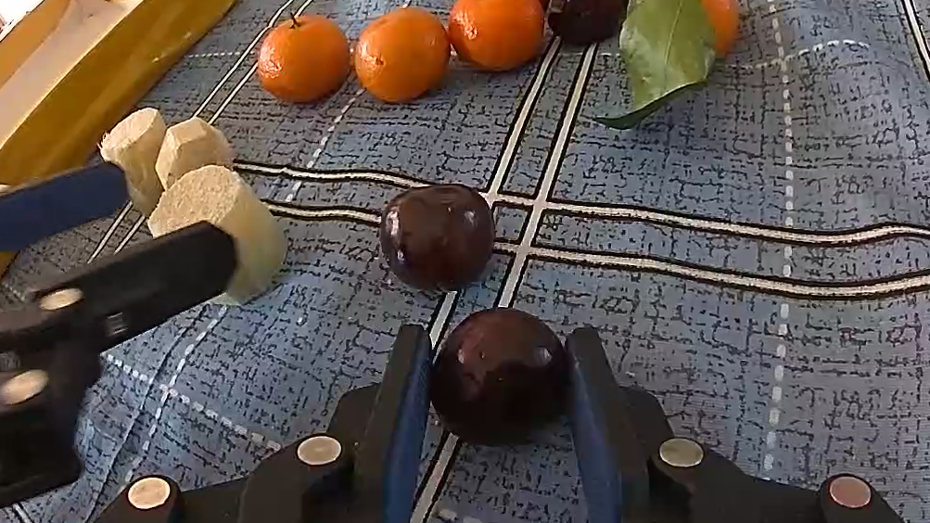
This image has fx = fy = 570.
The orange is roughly 3.4 centimetres across.
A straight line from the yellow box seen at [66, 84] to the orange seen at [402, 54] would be 17.4 centimetres long.
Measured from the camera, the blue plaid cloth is 14.9 centimetres away.
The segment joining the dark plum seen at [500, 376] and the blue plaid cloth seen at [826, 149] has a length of 11.8 centimetres.
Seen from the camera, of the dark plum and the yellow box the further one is the yellow box.
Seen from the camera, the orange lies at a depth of 18.9 centimetres.
